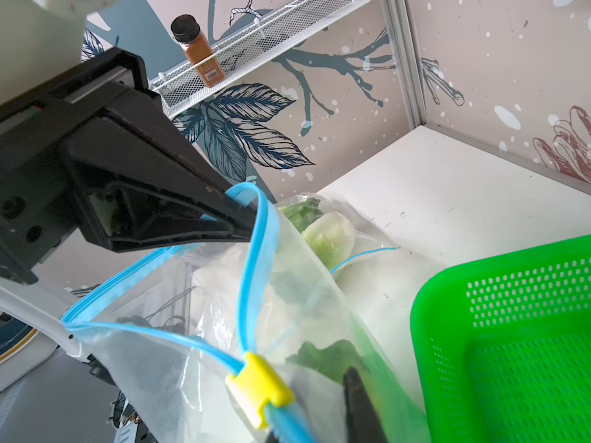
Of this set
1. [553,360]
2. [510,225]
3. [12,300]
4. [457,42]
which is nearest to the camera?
[553,360]

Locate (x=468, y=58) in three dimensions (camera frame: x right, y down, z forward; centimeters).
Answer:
(35.6, -31.2, 54.8)

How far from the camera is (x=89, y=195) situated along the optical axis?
0.426ft

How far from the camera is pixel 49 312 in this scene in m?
0.405

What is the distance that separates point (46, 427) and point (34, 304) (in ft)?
1.308

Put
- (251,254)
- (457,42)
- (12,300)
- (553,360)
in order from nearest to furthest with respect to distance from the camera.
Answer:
1. (251,254)
2. (553,360)
3. (12,300)
4. (457,42)

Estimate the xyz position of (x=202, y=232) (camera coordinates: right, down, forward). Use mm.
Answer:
(-47, 5, 153)

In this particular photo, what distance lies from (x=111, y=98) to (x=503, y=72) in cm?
62.3

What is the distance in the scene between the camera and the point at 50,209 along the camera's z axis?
130 millimetres

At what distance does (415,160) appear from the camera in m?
0.645

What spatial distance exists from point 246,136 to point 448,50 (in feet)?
1.605

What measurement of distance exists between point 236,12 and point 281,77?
5.70 inches

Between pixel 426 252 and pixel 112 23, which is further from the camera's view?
pixel 112 23

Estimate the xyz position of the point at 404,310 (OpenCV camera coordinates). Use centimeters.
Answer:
(16.5, 12.4, 41.4)

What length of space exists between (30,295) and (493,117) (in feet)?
2.672

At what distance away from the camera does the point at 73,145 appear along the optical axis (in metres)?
0.115

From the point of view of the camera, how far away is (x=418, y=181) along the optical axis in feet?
1.937

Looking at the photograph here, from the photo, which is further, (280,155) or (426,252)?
(280,155)

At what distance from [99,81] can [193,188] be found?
0.216 feet

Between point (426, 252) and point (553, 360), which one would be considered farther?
point (426, 252)

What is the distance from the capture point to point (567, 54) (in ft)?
1.254

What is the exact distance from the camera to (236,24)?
600mm

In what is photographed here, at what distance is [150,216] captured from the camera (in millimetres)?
159
